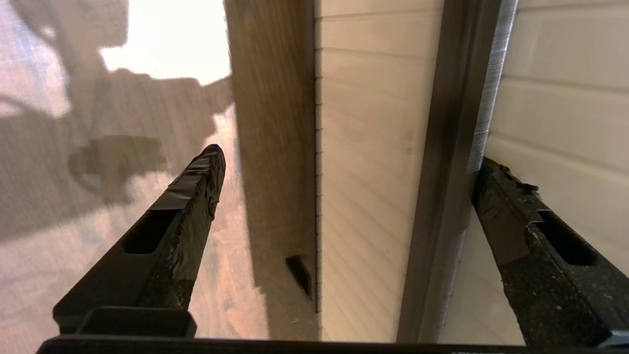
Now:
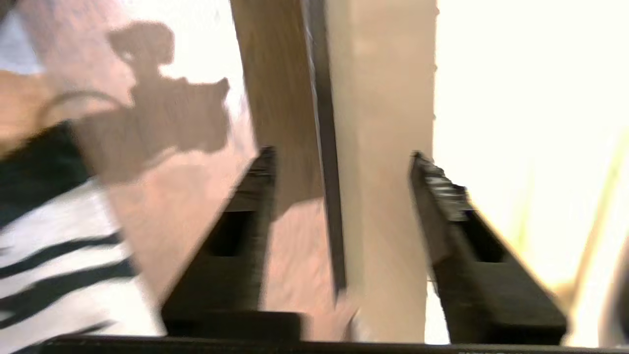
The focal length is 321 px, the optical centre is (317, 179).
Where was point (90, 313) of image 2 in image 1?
out of view
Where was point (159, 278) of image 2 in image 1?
out of view
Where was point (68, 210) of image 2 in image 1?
out of view
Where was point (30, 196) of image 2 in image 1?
out of view
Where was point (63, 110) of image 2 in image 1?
out of view
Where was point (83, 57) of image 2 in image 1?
out of view
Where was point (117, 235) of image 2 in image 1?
out of view
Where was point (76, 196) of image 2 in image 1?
out of view
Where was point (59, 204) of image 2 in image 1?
out of view
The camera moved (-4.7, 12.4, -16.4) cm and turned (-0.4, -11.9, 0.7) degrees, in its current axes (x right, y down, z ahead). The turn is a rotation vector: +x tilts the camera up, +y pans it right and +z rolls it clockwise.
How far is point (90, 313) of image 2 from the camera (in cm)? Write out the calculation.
Same point in image 1: out of view, so can't triangulate
Depth by eye: about 56.8 cm
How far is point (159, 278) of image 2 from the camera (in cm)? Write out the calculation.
Same point in image 1: out of view, so can't triangulate
Depth by eye: about 58.5 cm
